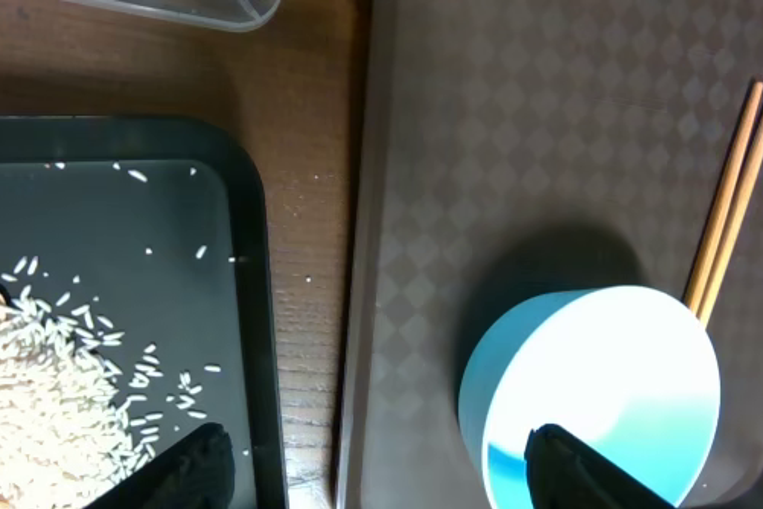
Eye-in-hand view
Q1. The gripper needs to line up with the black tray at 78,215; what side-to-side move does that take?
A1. left: 11 centimetres

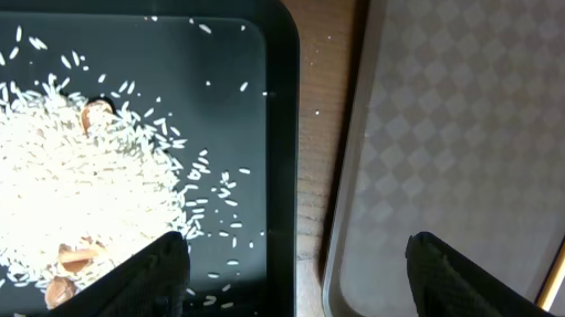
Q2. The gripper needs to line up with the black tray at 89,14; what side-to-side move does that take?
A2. left: 10 centimetres

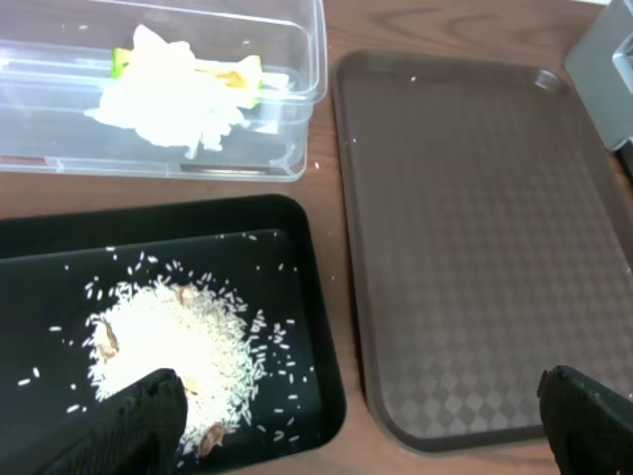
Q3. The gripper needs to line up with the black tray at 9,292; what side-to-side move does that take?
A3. left: 25 centimetres

